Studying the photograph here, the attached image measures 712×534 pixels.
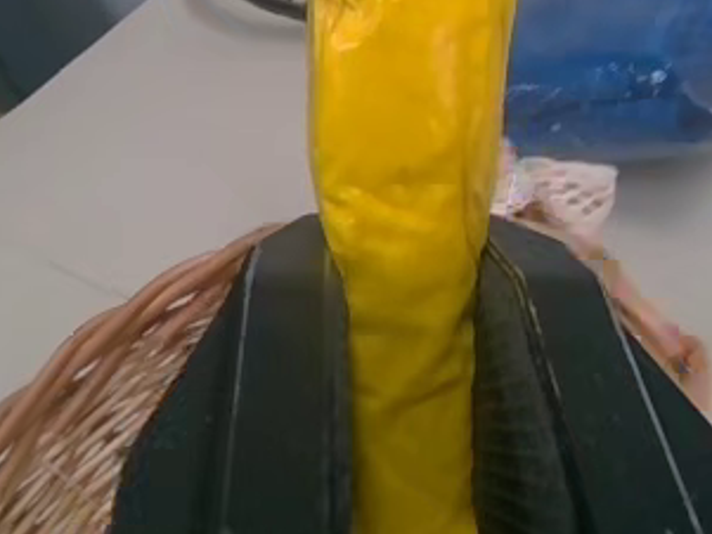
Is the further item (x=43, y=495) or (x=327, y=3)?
(x=43, y=495)

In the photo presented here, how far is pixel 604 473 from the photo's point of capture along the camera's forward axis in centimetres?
6.3

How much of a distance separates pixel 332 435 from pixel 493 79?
0.114 feet

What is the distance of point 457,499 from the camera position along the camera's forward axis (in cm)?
8.5

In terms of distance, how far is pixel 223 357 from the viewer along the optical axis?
0.071 meters

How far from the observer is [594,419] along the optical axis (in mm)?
66

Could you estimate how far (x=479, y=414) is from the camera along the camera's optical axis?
0.083 meters

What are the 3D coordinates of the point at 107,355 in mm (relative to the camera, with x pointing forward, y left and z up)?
(249, 66, -23)

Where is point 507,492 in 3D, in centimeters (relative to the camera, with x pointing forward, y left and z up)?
(7.4, -1.2, -1.7)

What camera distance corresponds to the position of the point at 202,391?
0.227 feet

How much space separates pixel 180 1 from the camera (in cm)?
61.4

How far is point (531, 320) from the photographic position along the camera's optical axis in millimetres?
75

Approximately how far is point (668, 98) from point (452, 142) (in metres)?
0.234

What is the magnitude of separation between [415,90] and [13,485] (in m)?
0.195

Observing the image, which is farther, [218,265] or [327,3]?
[218,265]

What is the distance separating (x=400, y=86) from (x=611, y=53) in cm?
24.3

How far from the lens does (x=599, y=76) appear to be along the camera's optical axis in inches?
11.73

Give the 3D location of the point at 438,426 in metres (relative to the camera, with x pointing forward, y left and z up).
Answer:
(0.083, -0.007, -0.014)

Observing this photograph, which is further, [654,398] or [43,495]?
[43,495]

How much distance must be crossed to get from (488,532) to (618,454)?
2.1cm
